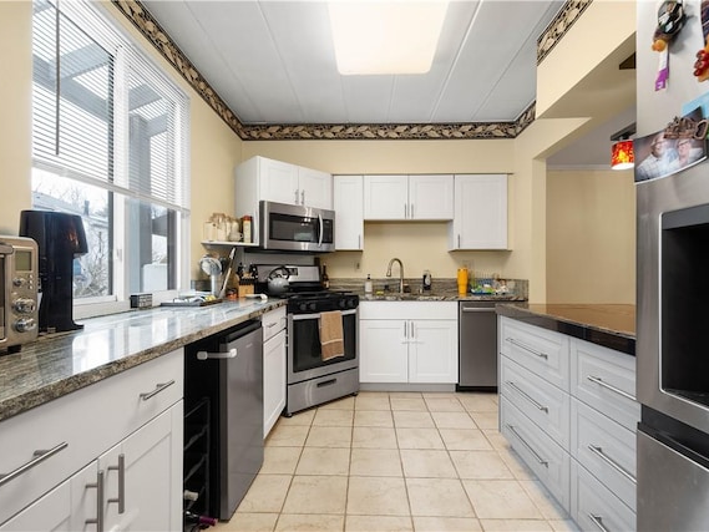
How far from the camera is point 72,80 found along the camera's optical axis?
64.6 inches

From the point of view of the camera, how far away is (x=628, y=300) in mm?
4577

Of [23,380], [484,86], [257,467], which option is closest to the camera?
[23,380]

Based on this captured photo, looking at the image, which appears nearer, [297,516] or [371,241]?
[297,516]

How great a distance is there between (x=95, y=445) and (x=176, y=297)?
5.83 feet

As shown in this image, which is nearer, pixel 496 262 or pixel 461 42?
pixel 461 42

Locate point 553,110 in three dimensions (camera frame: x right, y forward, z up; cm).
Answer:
(119, 204, 92)

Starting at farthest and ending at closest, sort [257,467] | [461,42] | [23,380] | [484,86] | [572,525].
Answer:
[484,86]
[461,42]
[257,467]
[572,525]
[23,380]

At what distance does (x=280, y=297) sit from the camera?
2964mm

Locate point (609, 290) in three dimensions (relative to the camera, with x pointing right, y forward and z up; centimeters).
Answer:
(338, 454, -33)

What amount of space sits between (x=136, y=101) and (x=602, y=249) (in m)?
5.24

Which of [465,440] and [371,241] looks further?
[371,241]

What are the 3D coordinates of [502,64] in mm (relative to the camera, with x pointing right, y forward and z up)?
(1079, 2503, 1463)

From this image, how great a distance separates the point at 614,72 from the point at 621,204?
370cm

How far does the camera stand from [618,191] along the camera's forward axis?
14.8ft

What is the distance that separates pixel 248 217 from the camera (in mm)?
3178

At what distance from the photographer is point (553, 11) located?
196cm

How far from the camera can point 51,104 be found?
1.51 m

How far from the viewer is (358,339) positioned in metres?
3.26

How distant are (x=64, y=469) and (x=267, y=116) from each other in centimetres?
333

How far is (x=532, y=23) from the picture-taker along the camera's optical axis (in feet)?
6.77

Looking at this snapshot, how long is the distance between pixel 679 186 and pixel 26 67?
2.06 metres

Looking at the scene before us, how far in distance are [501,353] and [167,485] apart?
1892 mm
